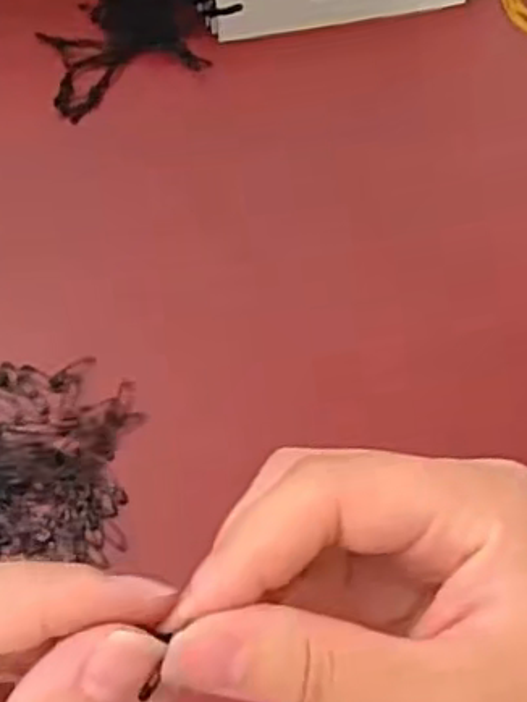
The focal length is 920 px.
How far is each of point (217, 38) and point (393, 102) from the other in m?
0.091

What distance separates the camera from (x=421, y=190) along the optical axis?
1.422 ft

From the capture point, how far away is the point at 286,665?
0.171 metres

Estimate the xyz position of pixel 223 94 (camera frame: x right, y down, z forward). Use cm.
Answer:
(-1.8, -12.2, 44.2)

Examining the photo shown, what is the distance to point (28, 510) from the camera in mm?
334

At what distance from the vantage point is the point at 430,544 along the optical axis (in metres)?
0.183

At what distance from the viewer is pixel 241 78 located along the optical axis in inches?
17.55

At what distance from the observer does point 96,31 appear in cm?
44.7

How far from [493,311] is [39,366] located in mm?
194

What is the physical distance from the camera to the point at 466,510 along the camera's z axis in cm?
18.2

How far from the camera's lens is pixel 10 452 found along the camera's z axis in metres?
0.343

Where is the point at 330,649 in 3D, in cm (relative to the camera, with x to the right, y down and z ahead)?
(1.3, 5.6, 17.2)

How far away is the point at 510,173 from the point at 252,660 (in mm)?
318

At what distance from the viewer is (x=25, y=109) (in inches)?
16.81

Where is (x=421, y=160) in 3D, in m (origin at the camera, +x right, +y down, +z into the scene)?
(0.076, -0.091, 0.441)

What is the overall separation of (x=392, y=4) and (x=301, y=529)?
34.6 cm

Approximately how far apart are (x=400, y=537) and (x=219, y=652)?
42 mm

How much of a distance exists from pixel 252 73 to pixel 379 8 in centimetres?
7.1
